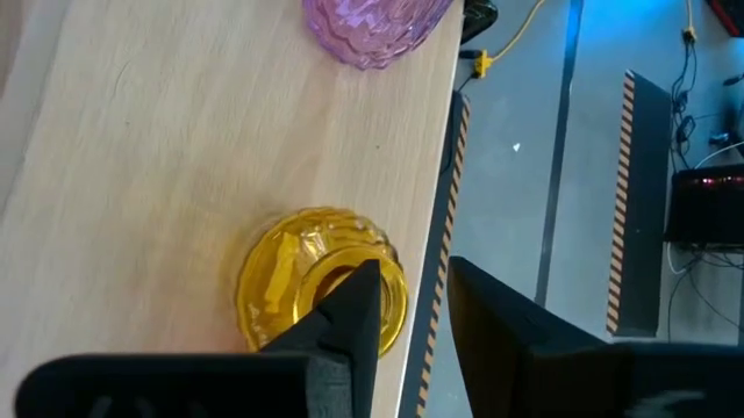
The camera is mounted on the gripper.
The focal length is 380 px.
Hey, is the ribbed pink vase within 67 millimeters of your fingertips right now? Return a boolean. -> False
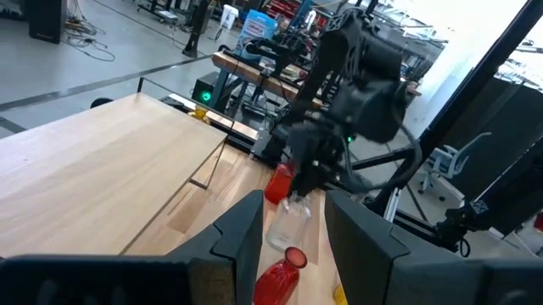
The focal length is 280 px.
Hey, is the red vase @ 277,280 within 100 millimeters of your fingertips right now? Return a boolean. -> False
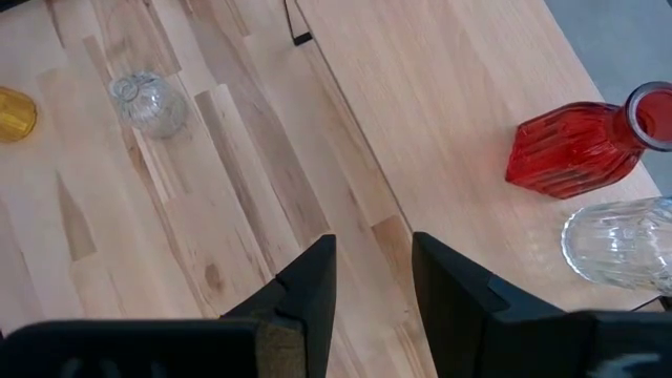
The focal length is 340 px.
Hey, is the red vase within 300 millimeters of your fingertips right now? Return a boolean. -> True
